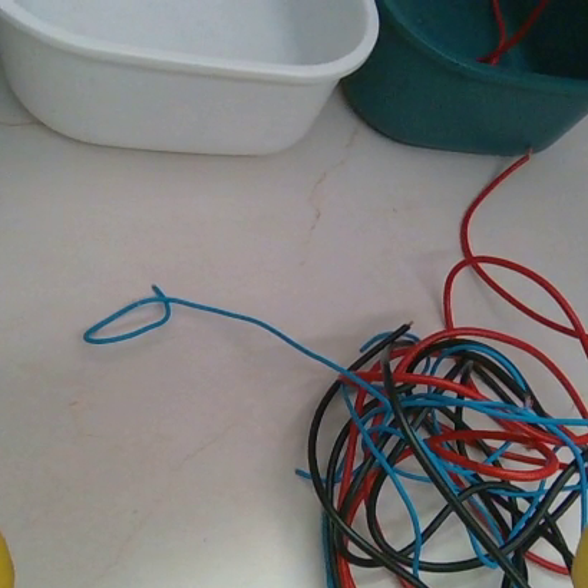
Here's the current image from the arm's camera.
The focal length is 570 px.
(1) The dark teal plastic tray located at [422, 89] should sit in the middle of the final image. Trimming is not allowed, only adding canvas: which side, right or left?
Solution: right
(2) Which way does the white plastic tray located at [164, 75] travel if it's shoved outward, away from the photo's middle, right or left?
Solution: left
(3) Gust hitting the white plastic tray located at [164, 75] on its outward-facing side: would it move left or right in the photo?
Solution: right
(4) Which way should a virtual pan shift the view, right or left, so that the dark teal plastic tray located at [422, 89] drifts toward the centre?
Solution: right
